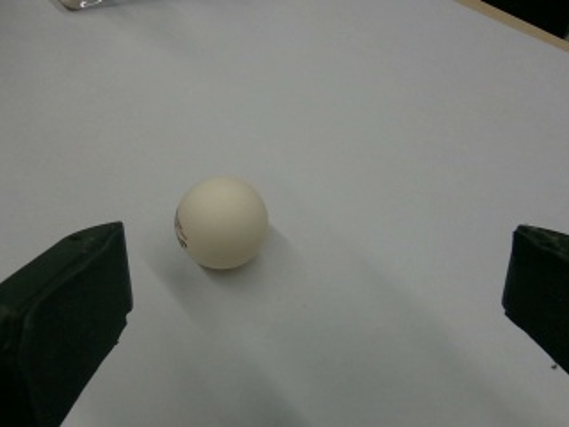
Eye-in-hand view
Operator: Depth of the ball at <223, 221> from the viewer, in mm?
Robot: 152
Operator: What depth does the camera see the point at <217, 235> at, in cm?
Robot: 15
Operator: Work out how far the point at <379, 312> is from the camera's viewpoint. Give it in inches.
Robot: 7
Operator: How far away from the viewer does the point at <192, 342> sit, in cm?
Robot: 15
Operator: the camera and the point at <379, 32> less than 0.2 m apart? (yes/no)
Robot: No
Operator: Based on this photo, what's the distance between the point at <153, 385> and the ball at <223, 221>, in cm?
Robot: 7
